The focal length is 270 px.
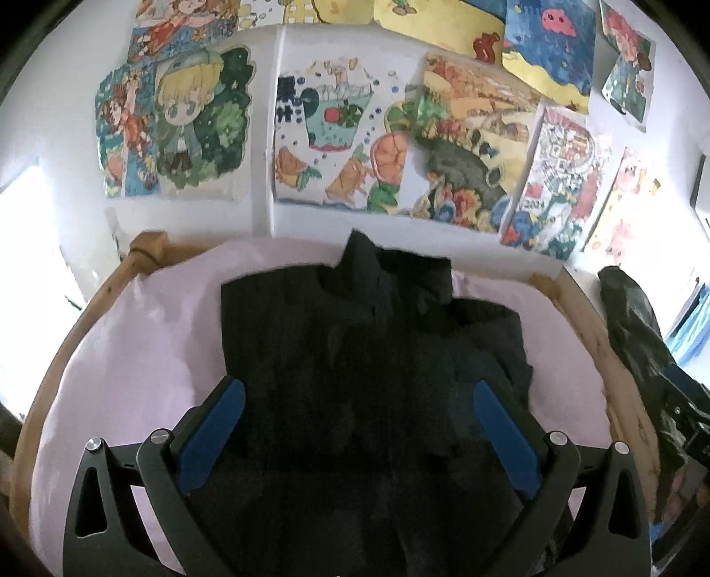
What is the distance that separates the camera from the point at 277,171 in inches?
19.17

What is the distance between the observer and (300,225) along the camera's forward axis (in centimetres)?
58.1

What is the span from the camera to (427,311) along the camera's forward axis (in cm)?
46.2

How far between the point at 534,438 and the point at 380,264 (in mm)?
453

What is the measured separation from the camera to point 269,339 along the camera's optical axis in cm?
35.3

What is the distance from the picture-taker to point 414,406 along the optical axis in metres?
0.320

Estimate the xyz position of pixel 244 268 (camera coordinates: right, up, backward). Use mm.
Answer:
(-193, 53, -446)

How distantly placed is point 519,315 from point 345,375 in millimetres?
373

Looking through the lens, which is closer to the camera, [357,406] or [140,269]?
[357,406]

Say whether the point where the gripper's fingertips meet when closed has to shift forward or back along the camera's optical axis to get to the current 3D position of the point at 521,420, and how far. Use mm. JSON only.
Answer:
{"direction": "back", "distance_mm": 59}

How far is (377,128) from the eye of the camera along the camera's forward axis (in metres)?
0.439

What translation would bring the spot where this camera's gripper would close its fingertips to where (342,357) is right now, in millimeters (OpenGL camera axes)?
(-16, -44, -221)

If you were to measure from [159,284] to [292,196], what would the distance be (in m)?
0.317

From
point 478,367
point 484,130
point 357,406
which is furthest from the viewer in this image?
point 484,130

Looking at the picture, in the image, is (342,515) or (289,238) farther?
(289,238)

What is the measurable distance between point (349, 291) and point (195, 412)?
0.364 meters

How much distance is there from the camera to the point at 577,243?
0.565m

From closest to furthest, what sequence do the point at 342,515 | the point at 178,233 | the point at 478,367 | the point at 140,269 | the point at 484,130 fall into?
the point at 342,515 < the point at 478,367 < the point at 484,130 < the point at 140,269 < the point at 178,233

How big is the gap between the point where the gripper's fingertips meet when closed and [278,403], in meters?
0.221

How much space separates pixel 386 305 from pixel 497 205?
360mm

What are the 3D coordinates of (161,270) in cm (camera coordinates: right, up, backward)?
(-37.4, 5.4, -42.6)

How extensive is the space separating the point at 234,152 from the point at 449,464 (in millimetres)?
658

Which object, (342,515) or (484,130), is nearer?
(342,515)

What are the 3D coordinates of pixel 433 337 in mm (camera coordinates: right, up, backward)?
(120, -60, -397)

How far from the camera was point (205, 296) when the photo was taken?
1.271 ft

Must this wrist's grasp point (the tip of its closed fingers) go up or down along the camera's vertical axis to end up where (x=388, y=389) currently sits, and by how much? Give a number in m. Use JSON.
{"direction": "down", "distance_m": 0.081}

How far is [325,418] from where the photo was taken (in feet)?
1.012
